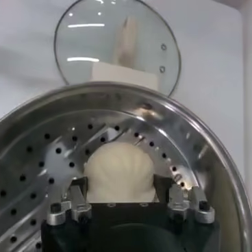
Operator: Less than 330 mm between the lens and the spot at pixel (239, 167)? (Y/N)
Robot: N
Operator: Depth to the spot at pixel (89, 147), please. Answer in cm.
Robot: roughly 28.0 cm
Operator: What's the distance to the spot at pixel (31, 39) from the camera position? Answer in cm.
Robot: roughly 44.3 cm
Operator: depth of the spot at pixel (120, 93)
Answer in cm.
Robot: roughly 24.6 cm
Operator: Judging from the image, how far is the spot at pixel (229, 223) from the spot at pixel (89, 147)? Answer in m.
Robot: roughly 0.181 m
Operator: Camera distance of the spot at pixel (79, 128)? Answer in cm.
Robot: roughly 28.1 cm
